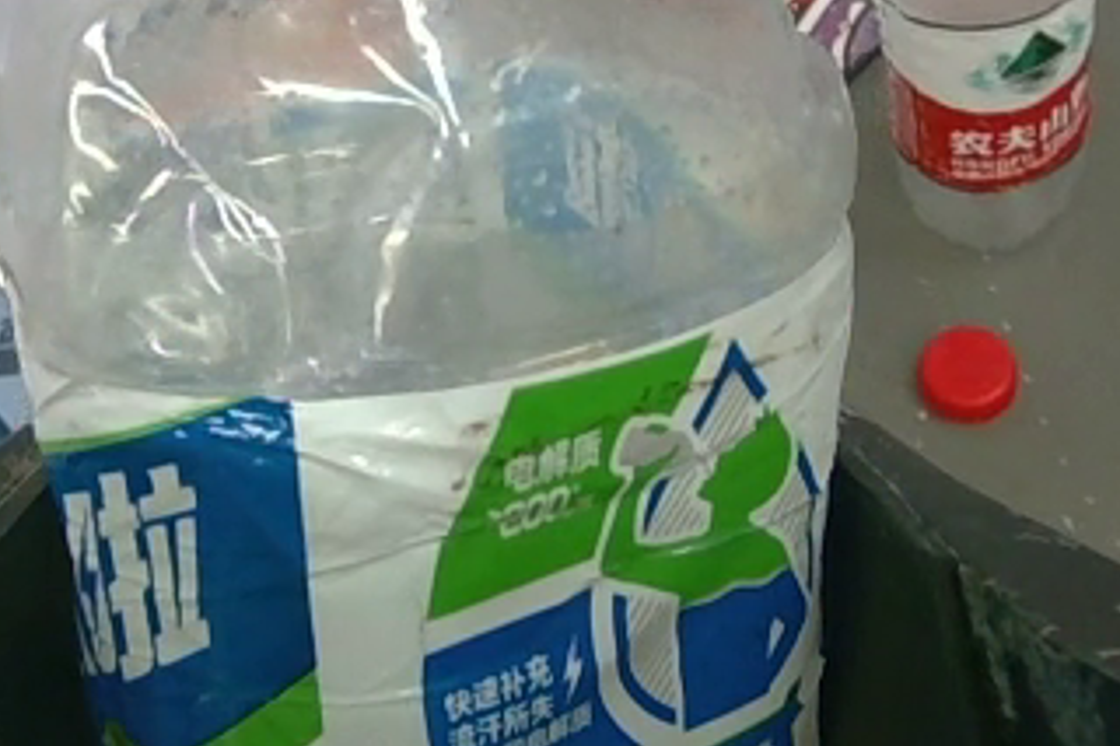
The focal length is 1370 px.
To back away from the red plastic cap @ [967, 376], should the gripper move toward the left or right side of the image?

left

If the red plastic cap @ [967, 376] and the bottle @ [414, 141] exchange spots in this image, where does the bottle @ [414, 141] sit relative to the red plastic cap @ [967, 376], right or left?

right

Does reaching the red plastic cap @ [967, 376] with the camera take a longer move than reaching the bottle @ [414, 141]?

yes

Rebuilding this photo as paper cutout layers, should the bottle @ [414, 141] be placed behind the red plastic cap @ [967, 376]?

no

